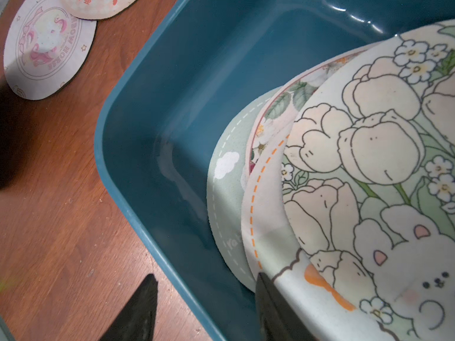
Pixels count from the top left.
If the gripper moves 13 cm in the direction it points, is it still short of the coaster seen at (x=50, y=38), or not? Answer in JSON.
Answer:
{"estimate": true}
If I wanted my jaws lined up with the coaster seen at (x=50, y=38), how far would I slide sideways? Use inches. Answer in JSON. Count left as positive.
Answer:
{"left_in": 8.4}
